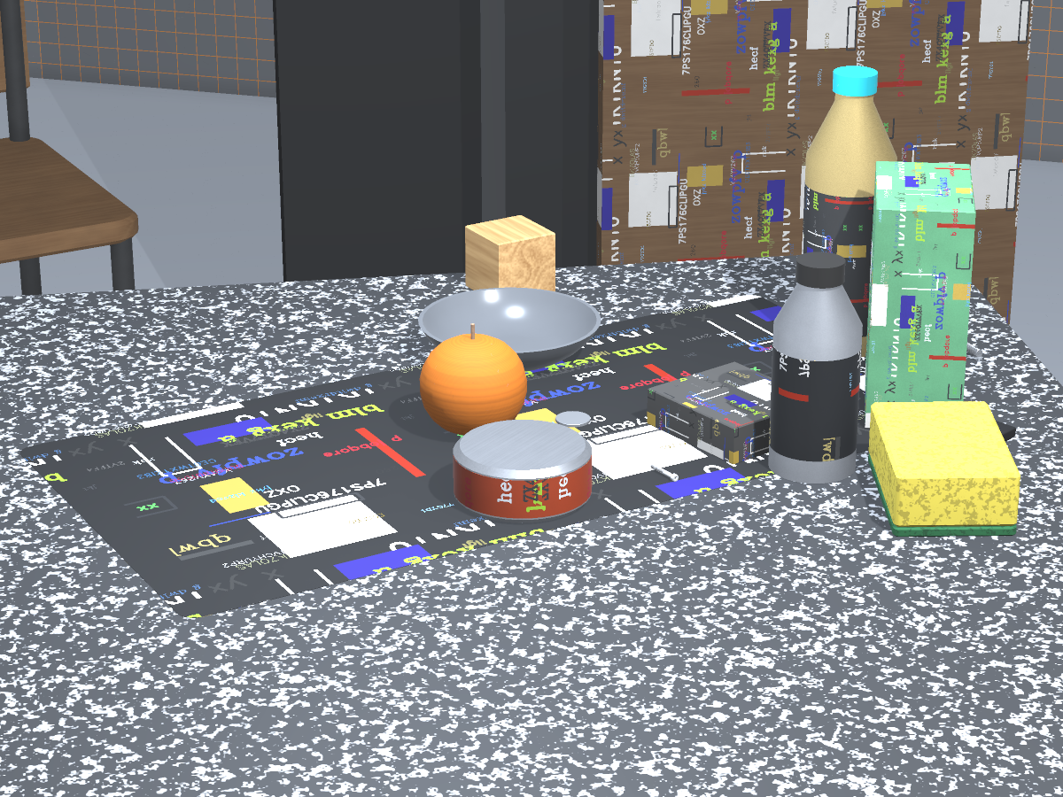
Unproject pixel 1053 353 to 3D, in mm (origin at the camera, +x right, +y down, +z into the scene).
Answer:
(817, -70, 4197)

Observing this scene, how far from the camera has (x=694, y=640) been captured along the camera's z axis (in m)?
1.475

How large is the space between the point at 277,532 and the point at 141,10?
4066mm

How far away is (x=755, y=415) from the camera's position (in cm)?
170.1

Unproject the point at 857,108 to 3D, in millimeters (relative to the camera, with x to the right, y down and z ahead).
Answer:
(220, -196, 1809)

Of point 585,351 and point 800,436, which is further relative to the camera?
point 585,351

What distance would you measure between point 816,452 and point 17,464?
1.649 feet

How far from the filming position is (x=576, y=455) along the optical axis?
162.0cm

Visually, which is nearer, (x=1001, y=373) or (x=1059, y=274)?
(x=1001, y=373)

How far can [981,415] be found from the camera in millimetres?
1663

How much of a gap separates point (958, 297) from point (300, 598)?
0.476 metres

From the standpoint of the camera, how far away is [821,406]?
1.646 meters

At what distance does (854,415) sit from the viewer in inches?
65.46

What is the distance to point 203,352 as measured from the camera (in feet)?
6.141

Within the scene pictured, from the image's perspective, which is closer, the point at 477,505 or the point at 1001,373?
the point at 477,505

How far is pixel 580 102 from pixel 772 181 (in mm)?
273

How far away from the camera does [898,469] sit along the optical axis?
1588mm
